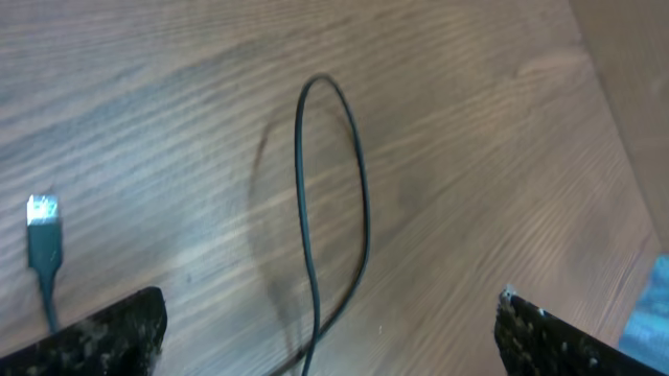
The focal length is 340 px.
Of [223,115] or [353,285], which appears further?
[353,285]

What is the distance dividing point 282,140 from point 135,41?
11.8 centimetres

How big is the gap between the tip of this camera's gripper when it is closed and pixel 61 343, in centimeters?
6.0

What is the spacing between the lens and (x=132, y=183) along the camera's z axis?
21.1 cm

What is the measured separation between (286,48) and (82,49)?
14.2cm

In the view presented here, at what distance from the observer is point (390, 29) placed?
1.145 feet

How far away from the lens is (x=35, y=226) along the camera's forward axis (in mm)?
183

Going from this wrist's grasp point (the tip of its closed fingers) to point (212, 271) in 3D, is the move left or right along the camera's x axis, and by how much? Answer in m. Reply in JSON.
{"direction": "left", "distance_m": 0.082}

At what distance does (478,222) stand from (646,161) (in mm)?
466

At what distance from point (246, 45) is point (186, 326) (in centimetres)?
20.7

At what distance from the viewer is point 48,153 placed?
7.57 inches

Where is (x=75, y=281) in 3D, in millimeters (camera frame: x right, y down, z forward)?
(-147, 52, 190)

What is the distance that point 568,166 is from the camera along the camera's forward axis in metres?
0.496

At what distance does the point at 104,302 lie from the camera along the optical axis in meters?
0.195

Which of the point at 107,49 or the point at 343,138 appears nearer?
the point at 107,49

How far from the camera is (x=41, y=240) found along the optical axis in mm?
184

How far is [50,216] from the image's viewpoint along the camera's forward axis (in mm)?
188

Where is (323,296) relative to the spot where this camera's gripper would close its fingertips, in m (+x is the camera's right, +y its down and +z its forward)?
(-0.009, 0.050, 0.171)

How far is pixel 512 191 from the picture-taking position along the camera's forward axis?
0.415 m

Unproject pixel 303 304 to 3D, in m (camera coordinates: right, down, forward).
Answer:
(-0.024, 0.087, 0.257)

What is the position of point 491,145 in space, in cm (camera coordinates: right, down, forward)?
(18.8, -5.2, 40.8)

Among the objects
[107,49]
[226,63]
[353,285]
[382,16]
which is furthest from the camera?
[382,16]

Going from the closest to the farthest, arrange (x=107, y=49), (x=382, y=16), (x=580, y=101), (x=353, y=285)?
1. (x=107, y=49)
2. (x=353, y=285)
3. (x=382, y=16)
4. (x=580, y=101)

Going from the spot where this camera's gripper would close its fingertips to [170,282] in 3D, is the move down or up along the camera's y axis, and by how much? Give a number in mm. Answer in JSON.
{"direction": "down", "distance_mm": 26}

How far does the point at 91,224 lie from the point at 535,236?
460mm

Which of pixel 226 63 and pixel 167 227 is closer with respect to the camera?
pixel 167 227

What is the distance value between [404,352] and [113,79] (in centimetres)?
30.5
